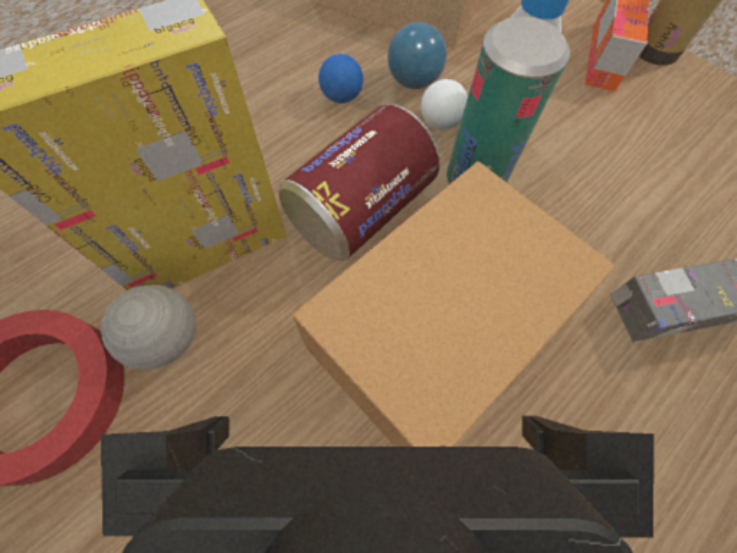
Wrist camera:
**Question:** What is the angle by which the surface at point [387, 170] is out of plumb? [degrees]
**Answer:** 53

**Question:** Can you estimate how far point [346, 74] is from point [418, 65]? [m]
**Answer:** 0.066

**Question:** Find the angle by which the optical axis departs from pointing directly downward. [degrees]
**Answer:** 25

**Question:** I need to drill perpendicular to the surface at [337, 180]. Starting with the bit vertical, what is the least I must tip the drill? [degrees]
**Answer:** 10

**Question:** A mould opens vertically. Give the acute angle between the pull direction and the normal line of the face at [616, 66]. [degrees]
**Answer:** 90

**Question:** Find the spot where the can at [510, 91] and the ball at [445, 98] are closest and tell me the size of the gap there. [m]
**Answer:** 0.024

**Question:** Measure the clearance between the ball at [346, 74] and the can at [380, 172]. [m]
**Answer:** 0.055

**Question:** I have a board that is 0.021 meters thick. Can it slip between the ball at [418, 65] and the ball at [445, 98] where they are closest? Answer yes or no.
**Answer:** No

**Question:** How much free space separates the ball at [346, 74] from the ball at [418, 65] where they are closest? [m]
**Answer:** 0.026

